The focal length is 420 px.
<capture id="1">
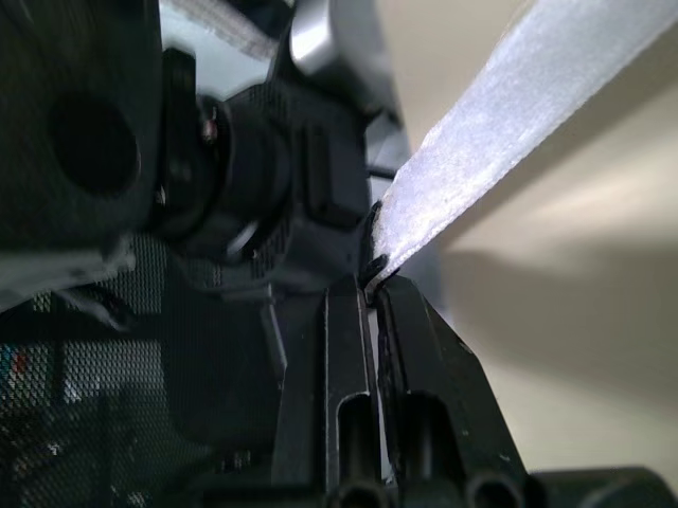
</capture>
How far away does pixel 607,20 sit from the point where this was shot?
Roughly 0.083 metres.

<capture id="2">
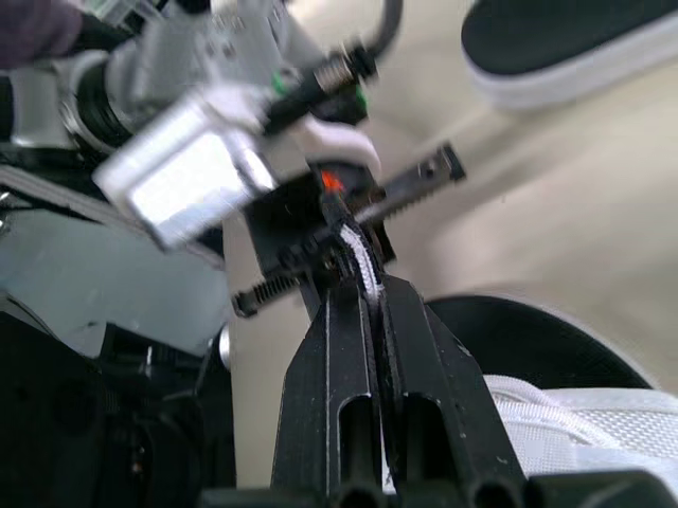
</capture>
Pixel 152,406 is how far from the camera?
Roughly 0.340 metres.

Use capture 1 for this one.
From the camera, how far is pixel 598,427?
Roughly 0.085 metres.

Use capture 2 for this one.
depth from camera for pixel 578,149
Roughly 0.182 metres.

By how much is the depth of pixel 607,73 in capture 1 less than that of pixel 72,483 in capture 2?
0.150 metres.

